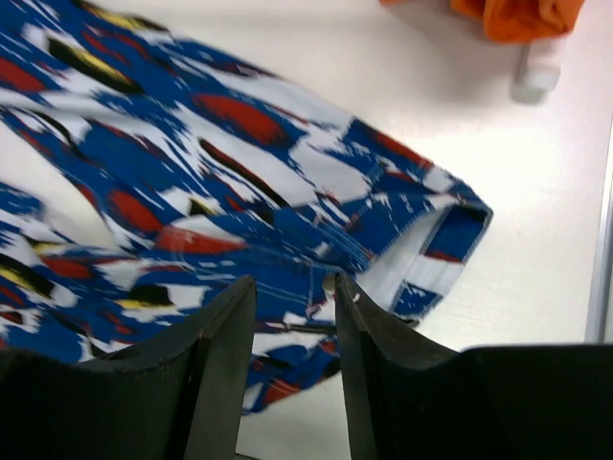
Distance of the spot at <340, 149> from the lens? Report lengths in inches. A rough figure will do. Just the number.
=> 15
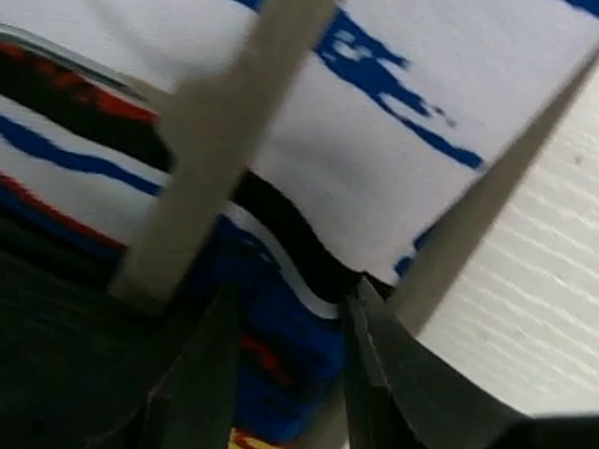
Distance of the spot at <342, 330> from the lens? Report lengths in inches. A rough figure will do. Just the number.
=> 6
